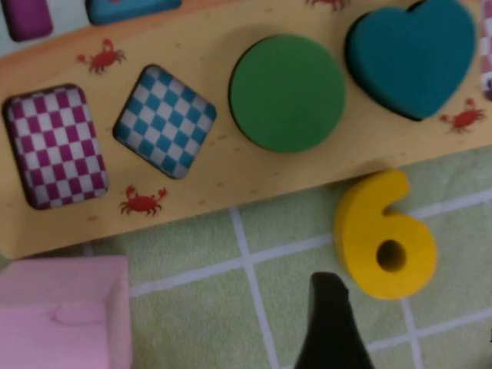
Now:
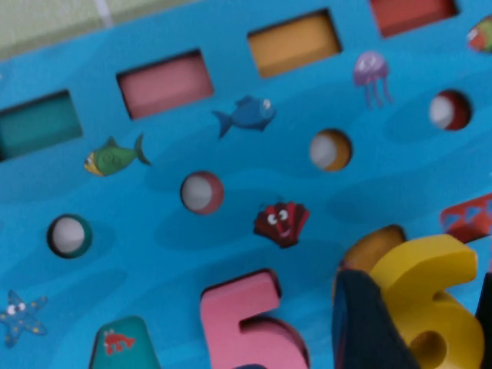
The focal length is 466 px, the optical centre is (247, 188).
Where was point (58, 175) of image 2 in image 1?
out of view
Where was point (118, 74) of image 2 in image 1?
out of view
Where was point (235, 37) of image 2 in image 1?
out of view
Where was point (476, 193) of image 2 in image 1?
out of view
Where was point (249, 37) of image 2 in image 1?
out of view
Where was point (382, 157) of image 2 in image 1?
out of view
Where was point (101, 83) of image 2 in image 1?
out of view
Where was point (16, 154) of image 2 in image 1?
out of view
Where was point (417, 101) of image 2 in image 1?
out of view
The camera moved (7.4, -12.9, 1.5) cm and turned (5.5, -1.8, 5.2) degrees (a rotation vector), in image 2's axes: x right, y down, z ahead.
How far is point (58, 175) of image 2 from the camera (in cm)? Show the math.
Match in image 1: out of view, so can't triangulate
Depth by eye ≈ 13.8 cm
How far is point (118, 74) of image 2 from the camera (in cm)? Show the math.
Match in image 1: out of view, so can't triangulate
Depth by eye ≈ 14.1 cm
